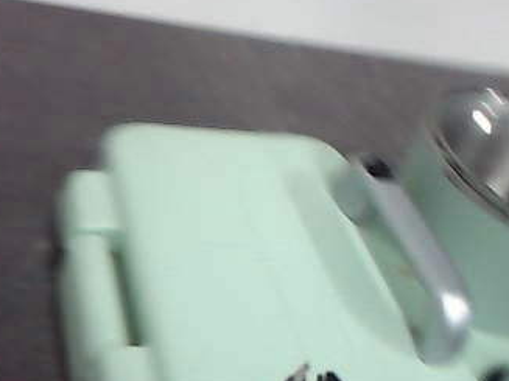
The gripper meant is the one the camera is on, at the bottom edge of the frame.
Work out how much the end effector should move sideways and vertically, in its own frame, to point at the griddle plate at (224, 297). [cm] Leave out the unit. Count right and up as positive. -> [-4.3, -8.4]
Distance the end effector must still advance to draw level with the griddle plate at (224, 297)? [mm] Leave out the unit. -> 203
